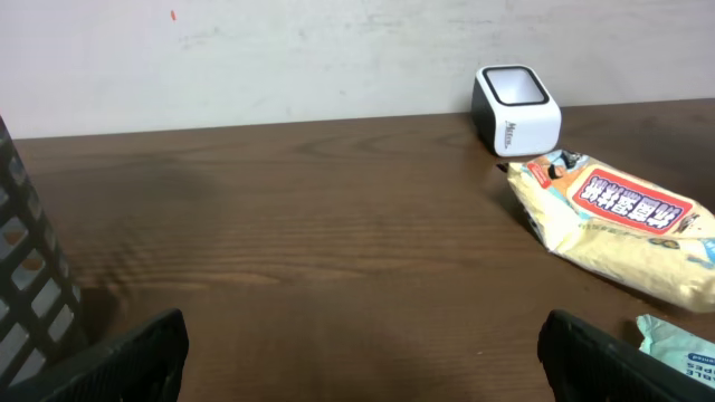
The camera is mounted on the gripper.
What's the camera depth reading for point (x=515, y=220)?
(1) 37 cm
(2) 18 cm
1
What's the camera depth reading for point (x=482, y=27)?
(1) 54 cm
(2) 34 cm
1
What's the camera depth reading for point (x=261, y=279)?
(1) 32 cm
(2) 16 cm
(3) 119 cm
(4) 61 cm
1
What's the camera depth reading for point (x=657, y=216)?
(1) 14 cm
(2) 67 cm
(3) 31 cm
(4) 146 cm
3
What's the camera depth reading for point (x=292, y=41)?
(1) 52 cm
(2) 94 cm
1
